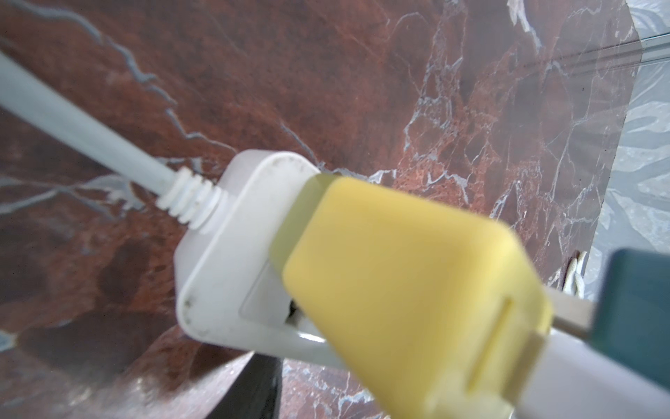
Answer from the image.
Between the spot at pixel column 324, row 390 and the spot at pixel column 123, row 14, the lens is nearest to the spot at pixel column 123, row 14.
